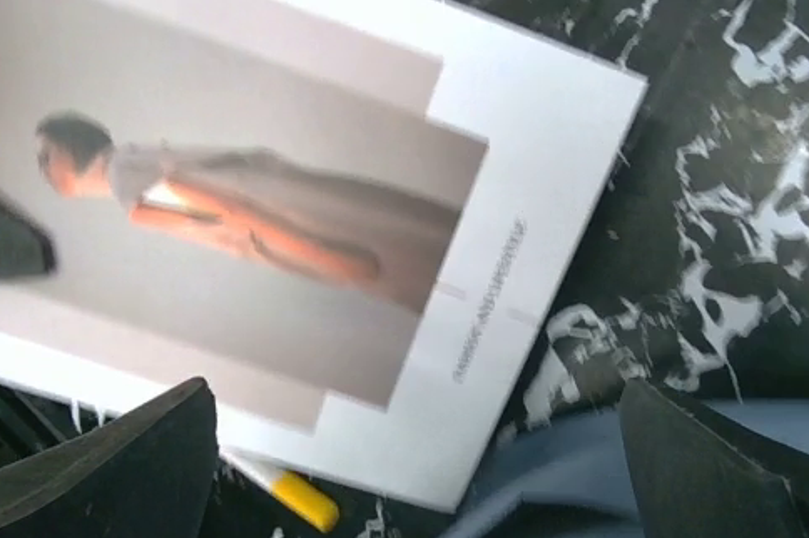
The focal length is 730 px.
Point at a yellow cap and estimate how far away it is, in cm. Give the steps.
Pixel: (295, 492)
Edge pixels: (277, 479), (335, 522)
Size in pixels = √((335 − 277)² + (522 − 479)²) = 72 px
True size ≈ 3.3 cm
Depth = focal length × true size / size in pixels = 730 × 3.3 / 72 = 33.5 cm
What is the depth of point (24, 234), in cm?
21.3
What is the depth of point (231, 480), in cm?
34.7
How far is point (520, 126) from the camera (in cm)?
20.7
